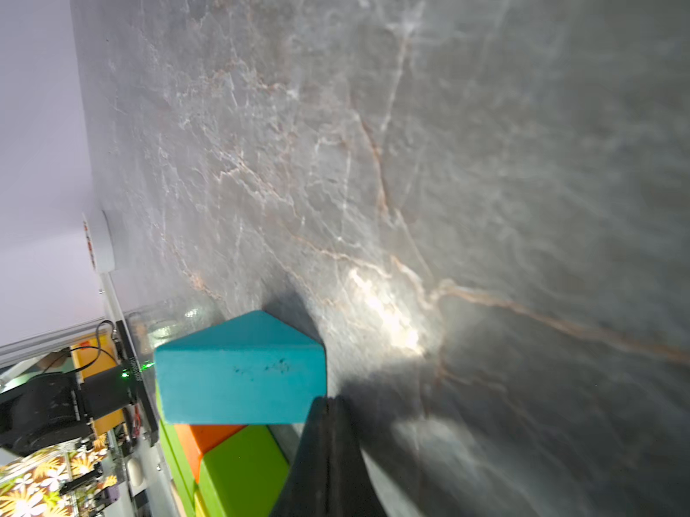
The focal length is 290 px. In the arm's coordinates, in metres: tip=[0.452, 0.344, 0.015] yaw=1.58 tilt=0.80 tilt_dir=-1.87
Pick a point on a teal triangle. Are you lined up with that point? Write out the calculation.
Teal triangle: at (240, 381)
Spot straight below the gripper: (336, 408)
Offset right in the image: about -0.020 m
Offset up in the image: about 0.012 m
Image right, in the arm's axes = (cos(yaw), sin(yaw)) = (cos(1.58), sin(1.58)) = (-0.009, 1.000)
Image up, in the arm's axes = (-sin(yaw), cos(yaw)) = (-1.000, -0.009)
Move = offset right * image right + offset up * image up = -0.020 * (-0.009, 1.000) + 0.012 * (-1.000, -0.009) = (-0.012, -0.020) m
Target = tip + move = (0.452, 0.344) + (-0.012, -0.020) = (0.440, 0.324) m
Distance to move = sqrt((-0.012)^2 + (-0.020)^2) = 0.023 m
Lined up (within 0.02 m)? 0.023 >= 0.02, so no
